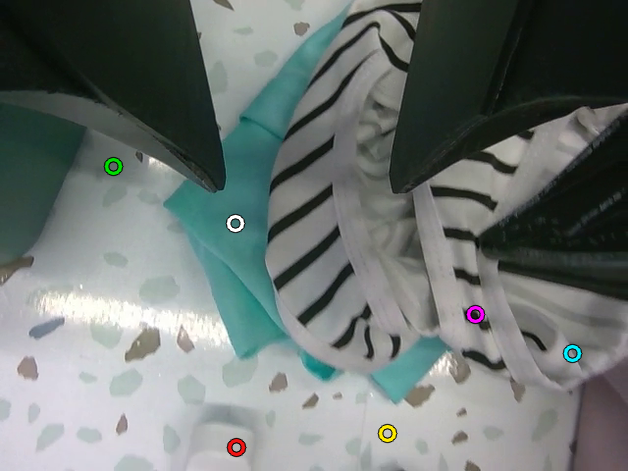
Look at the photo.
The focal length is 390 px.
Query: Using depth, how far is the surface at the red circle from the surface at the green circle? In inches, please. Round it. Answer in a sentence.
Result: A straight line from the surface at the red circle to the surface at the green circle would be 6 in long.
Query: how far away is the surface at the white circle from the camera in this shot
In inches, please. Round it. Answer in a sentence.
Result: The distance between the lens and the surface at the white circle is 7 in.
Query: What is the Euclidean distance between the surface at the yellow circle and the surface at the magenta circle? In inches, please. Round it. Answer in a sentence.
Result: The direct distance between the surface at the yellow circle and the surface at the magenta circle works out to 4 in.
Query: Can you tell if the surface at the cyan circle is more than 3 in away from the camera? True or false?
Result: True.
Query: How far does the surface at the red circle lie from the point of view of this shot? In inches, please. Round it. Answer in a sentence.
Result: The distance from the camera to the surface at the red circle comes out to 7 in.
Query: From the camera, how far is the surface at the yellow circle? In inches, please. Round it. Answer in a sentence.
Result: The surface at the yellow circle lies at roughly 8 in from the camera.
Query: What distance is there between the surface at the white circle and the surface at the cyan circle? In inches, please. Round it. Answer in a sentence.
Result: Between the surface at the white circle and the surface at the cyan circle, the distance is 6 in.
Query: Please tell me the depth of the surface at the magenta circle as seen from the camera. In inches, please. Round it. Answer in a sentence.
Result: The surface at the magenta circle sits 6 in from the camera.
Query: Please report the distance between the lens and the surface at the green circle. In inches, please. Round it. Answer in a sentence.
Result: The distance between the lens and the surface at the green circle is 8 in.
